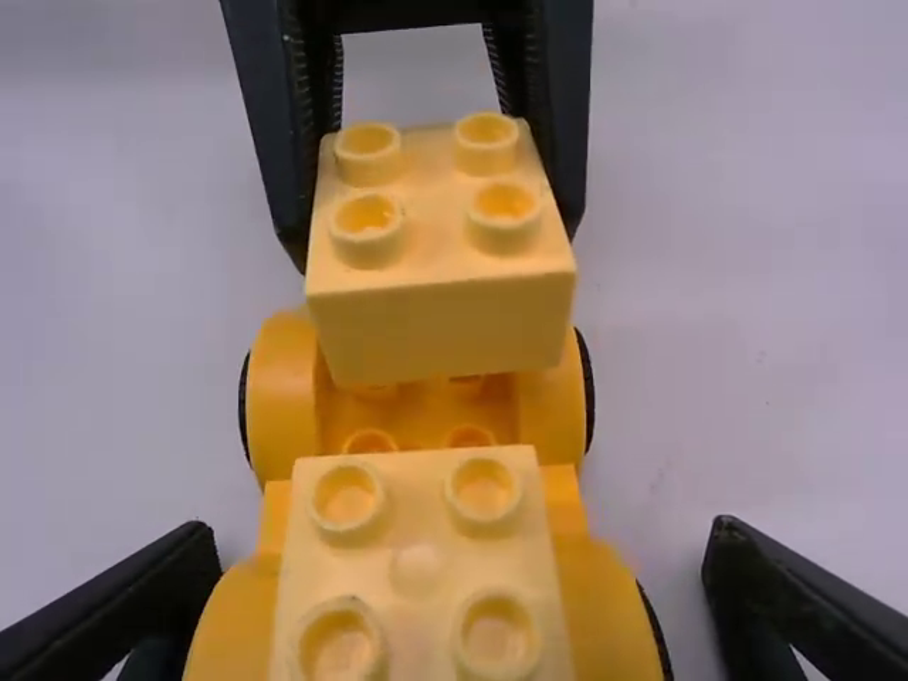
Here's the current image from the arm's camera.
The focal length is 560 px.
[request] Which vertical adjustment, up or down in the camera picture, aims the jaws straight at the yellow block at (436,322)?
[reply] Up
[request] Relative to the gripper, how far over to the left or right is the yellow block?
[reply] Left 0.3 centimetres
